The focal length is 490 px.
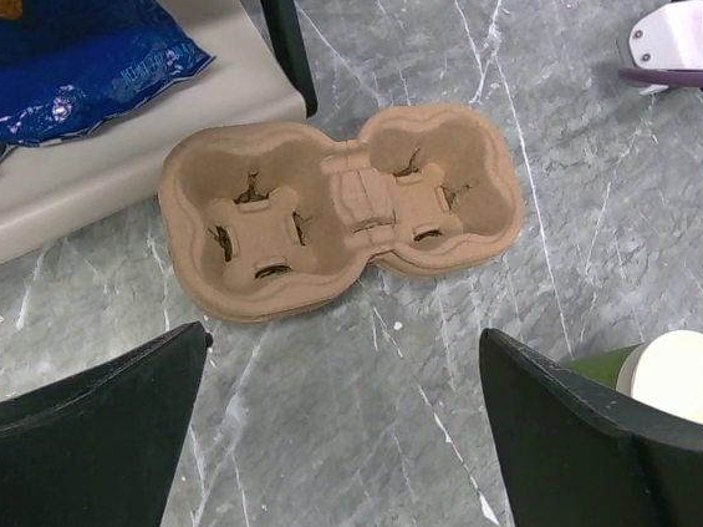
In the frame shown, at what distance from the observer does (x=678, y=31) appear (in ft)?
1.244

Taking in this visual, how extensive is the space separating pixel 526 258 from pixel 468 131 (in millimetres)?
122

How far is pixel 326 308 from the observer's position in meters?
0.329

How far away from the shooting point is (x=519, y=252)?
0.385 meters

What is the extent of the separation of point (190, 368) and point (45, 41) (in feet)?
0.714

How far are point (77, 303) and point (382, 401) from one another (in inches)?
7.81

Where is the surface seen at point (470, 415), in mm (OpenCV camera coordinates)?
(84, 107, 338)

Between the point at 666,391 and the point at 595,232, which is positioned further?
the point at 595,232

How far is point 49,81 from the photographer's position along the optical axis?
24.6 cm

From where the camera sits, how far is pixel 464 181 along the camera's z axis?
1.087 feet

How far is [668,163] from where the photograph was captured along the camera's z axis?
459 millimetres

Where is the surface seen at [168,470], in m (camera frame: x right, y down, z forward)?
(-0.047, 0.053, 0.123)

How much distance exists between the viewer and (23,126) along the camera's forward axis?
9.52 inches

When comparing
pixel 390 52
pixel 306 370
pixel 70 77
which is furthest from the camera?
pixel 390 52

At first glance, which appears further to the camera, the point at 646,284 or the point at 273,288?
the point at 646,284

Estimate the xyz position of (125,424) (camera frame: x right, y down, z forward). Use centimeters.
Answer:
(-4.7, 3.3, 9.9)

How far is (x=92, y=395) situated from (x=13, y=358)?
0.231 meters

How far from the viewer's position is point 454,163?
336mm

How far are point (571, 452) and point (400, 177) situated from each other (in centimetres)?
26.9

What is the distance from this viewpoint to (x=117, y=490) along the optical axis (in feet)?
0.315

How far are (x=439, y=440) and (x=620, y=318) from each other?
0.631 feet

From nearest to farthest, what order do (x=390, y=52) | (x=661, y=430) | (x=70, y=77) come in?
(x=661, y=430) < (x=70, y=77) < (x=390, y=52)

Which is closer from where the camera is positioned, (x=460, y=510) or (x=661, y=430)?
(x=661, y=430)
